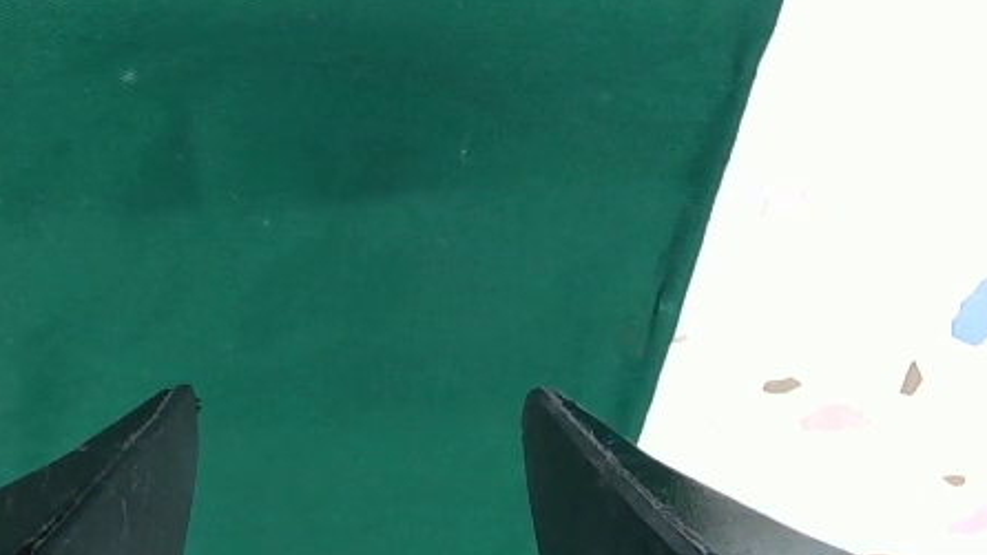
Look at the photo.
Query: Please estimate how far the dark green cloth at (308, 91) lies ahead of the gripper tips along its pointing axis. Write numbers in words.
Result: seven centimetres
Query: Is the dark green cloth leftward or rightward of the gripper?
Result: left
